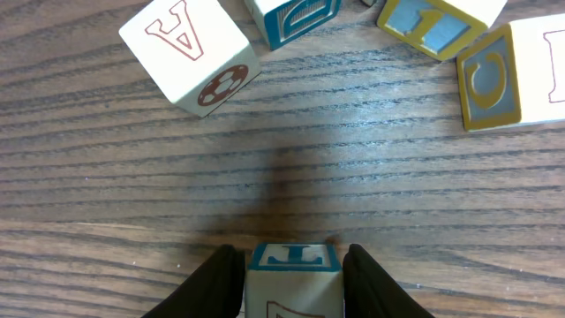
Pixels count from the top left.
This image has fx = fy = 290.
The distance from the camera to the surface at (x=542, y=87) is 8 cm.
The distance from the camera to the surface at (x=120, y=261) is 12 cm.
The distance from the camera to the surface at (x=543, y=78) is 8 cm.
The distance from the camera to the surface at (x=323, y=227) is 11 cm.
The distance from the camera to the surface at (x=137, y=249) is 12 cm.
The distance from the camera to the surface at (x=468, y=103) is 10 cm.
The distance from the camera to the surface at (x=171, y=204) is 12 cm.
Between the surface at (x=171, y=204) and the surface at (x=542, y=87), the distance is 13 cm.
